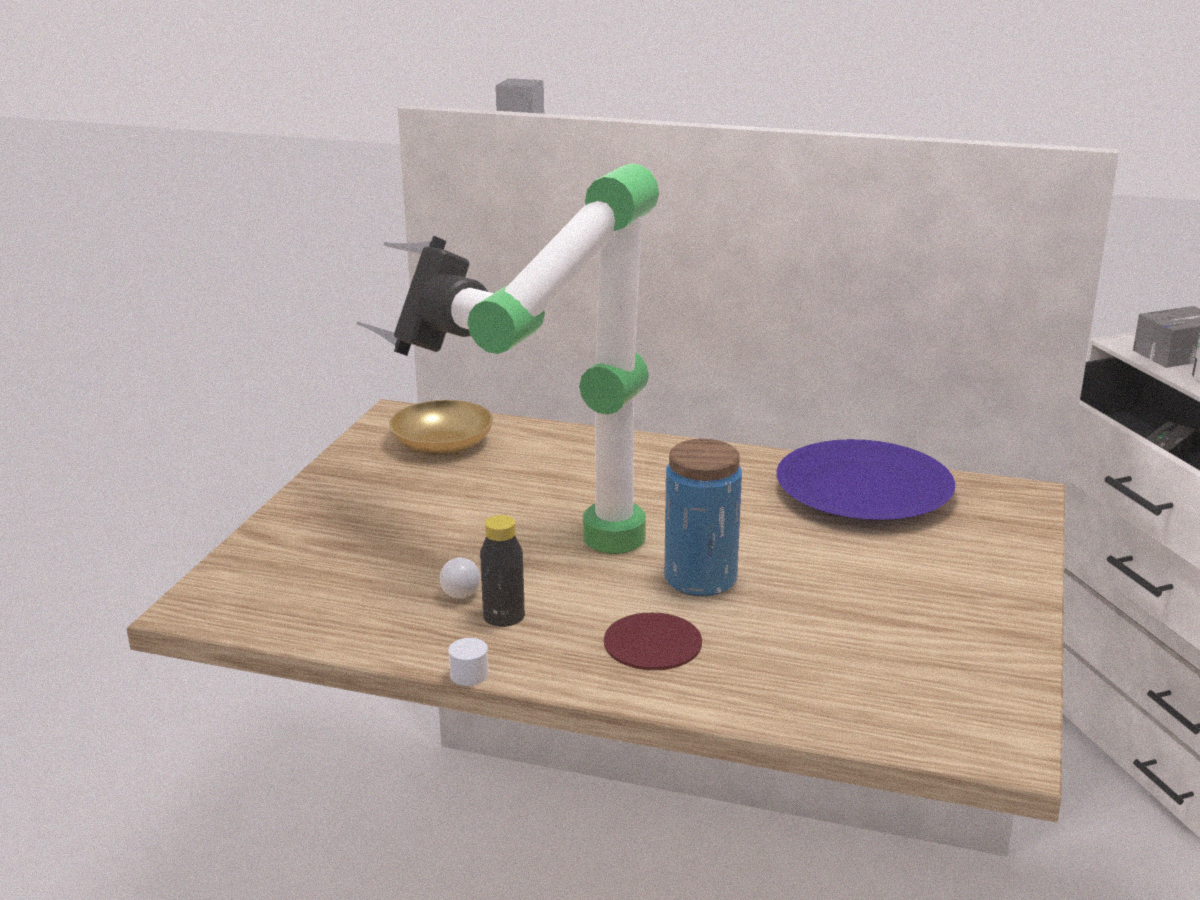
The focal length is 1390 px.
[request] the depth at the cylinder at (468, 661) in cm?
[reply] Around 131 cm.
[request] Estimate how far from the lens the ball at (460, 578) is. Give it in cm.
[reply] Around 144 cm.
[request] How far from the camera would you say the plate at (865, 479) is in cm?
[reply] Around 170 cm.
[request] Identify the one closer to the camera: the point at (587, 382) or the bowl at (441, 426).
[reply] The point at (587, 382).
